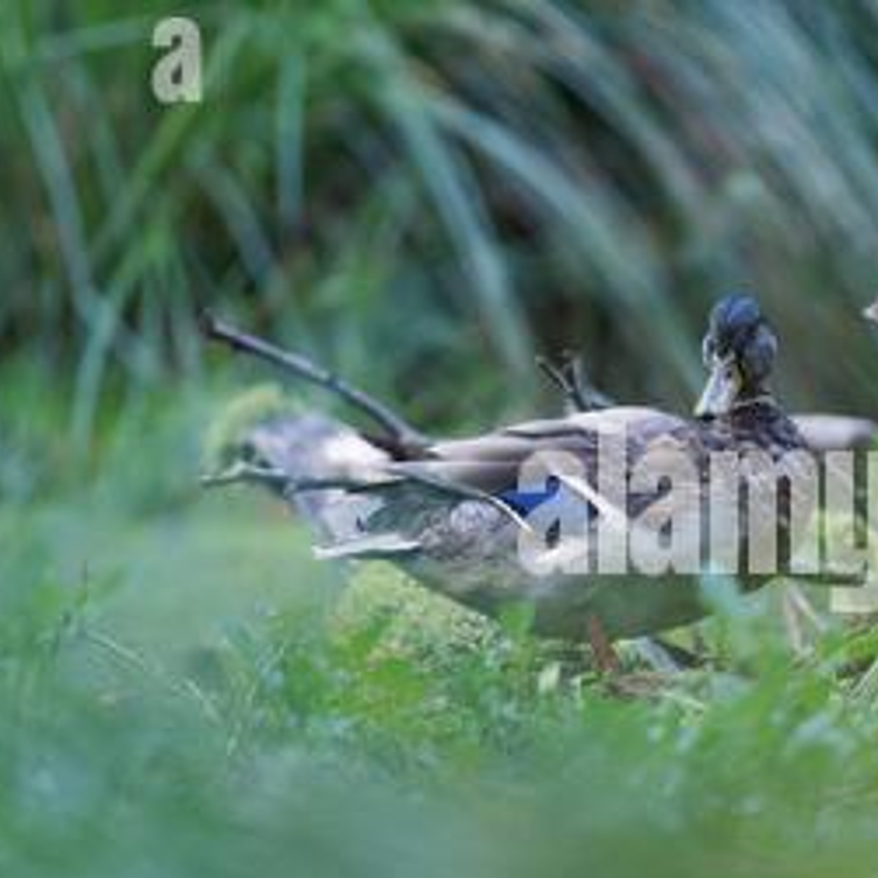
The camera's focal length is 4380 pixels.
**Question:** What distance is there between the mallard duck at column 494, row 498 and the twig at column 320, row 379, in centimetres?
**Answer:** 30.4 cm

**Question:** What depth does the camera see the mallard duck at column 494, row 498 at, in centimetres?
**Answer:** 290.8 cm

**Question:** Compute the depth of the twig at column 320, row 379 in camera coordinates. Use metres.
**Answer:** 3.164 m

